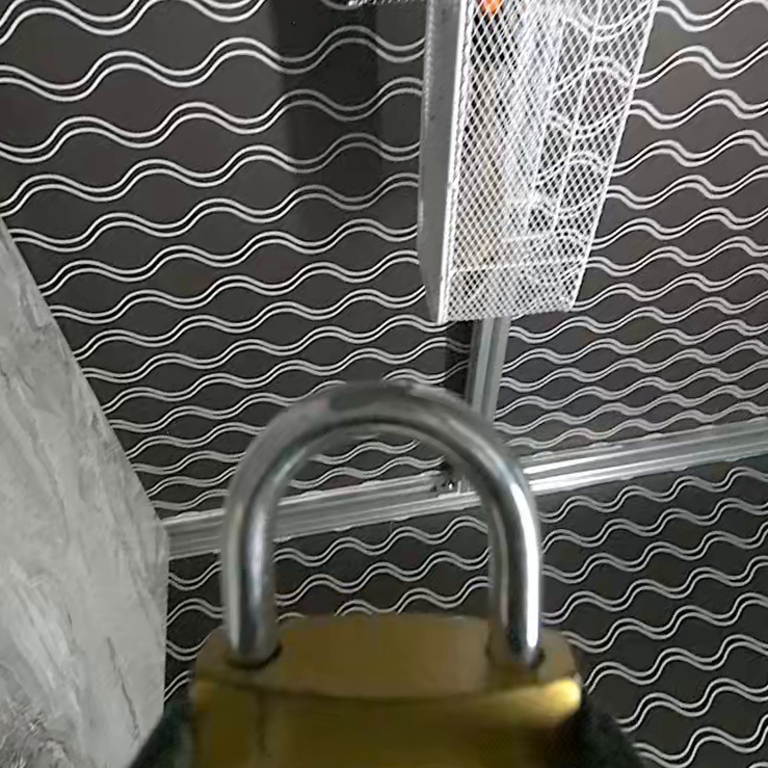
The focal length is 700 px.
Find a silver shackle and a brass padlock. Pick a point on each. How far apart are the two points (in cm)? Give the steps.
Silver shackle: pixel (346, 411), depth ≈ 8.2 cm
Brass padlock: pixel (381, 732), depth ≈ 7.9 cm
Gap in the image plane ≈ 3.4 cm
Depth gap = 8.2 − 7.9 = 0.3 cm
Distance = √(gap in the image plane² + depth gap²) = √(3.4² + 0.3²) = 3.4 cm
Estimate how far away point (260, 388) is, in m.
0.762
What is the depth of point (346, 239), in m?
0.639
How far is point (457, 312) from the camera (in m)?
0.523
